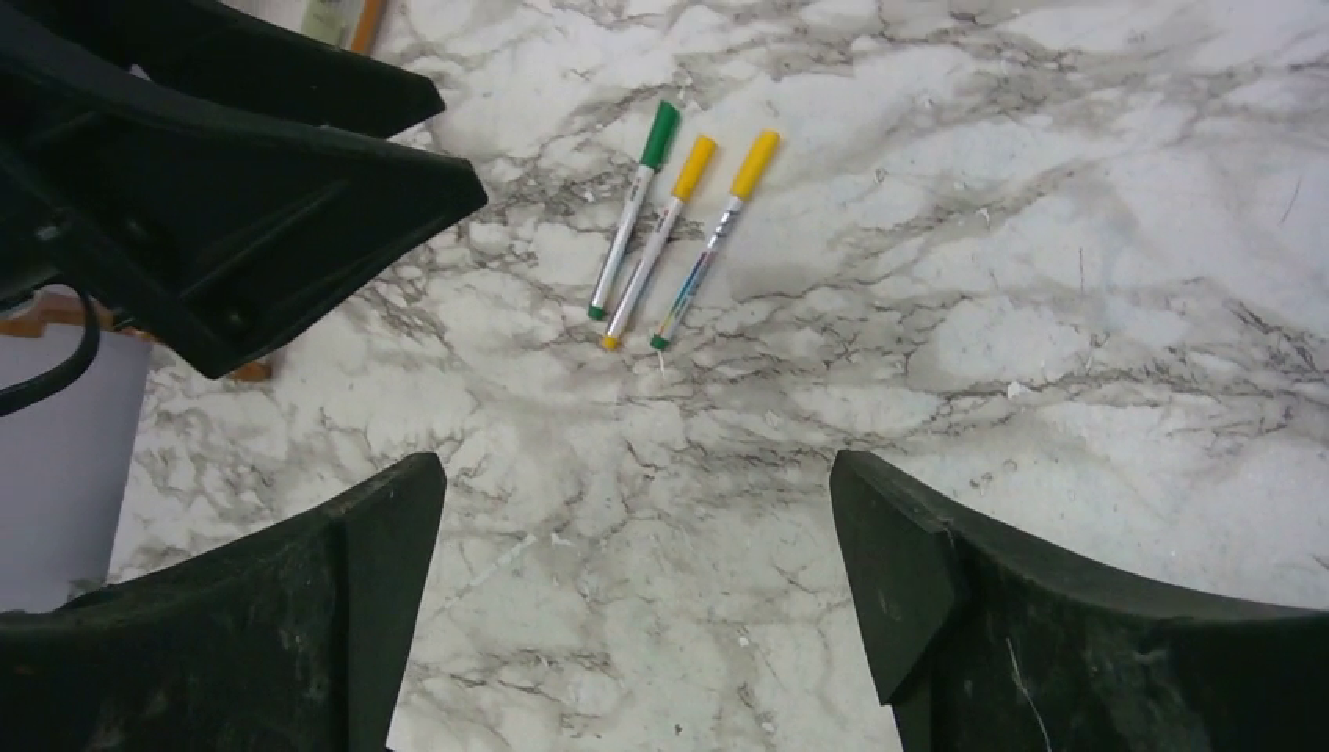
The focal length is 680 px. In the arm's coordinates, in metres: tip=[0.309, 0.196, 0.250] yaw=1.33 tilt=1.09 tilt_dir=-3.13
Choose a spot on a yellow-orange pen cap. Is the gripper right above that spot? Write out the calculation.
Yellow-orange pen cap: pixel (764, 148)
Going straight down, the gripper lands at: (843, 478)
Error right in the image ≈ -0.033 m
Error up in the image ≈ 0.189 m
Image right, in the arm's axes = (cos(yaw), sin(yaw)) = (cos(1.33), sin(1.33)) = (0.238, 0.971)
Image up, in the arm's axes = (-sin(yaw), cos(yaw)) = (-0.971, 0.238)
Move = error right × image right + error up × image up = -0.033 × (0.238, 0.971) + 0.189 × (-0.971, 0.238) = (-0.191, 0.013) m
Goal = tip + move = (0.309, 0.196) + (-0.191, 0.013) = (0.118, 0.209) m
Length of the move = √((-0.191)² + 0.013²) = 0.191 m
Lined up (within 0.02 m)? 0.191 ≥ 0.02, so no
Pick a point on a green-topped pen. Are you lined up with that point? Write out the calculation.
Green-topped pen: pixel (666, 113)
Going straight down, the gripper lands at: (843, 478)
Error right in the image ≈ -0.093 m
Error up in the image ≈ 0.223 m
Image right, in the arm's axes = (cos(yaw), sin(yaw)) = (cos(1.33), sin(1.33)) = (0.238, 0.971)
Image up, in the arm's axes = (-sin(yaw), cos(yaw)) = (-0.971, 0.238)
Move = error right × image right + error up × image up = -0.093 × (0.238, 0.971) + 0.223 × (-0.971, 0.238) = (-0.239, -0.037) m
Goal = tip + move = (0.309, 0.196) + (-0.239, -0.037) = (0.070, 0.159) m
Length of the move = √((-0.239)² + (-0.037)²) = 0.242 m
Lined up (within 0.02 m)? 0.242 ≥ 0.02, so no
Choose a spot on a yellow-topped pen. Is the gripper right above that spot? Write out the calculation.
Yellow-topped pen: pixel (704, 148)
Going straight down, the gripper lands at: (843, 478)
Error right in the image ≈ -0.070 m
Error up in the image ≈ 0.196 m
Image right, in the arm's axes = (cos(yaw), sin(yaw)) = (cos(1.33), sin(1.33)) = (0.238, 0.971)
Image up, in the arm's axes = (-sin(yaw), cos(yaw)) = (-0.971, 0.238)
Move = error right × image right + error up × image up = -0.070 × (0.238, 0.971) + 0.196 × (-0.971, 0.238) = (-0.207, -0.021) m
Goal = tip + move = (0.309, 0.196) + (-0.207, -0.021) = (0.102, 0.175) m
Length of the move = √((-0.207)² + (-0.021)²) = 0.208 m
Lined up (within 0.02 m)? 0.208 ≥ 0.02, so no
